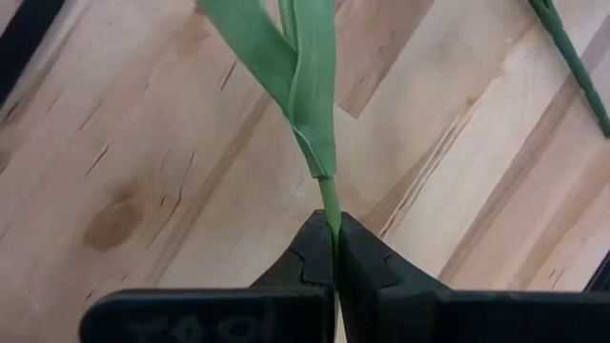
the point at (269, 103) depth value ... 5.6 in.
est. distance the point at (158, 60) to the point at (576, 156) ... 9.0 in.
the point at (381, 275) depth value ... 2.5 in.
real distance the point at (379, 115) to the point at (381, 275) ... 4.1 in.
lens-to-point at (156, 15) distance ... 5.0 in.
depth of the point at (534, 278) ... 7.1 in.
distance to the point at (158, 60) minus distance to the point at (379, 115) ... -0.8 in.
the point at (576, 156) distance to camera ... 7.0 in.
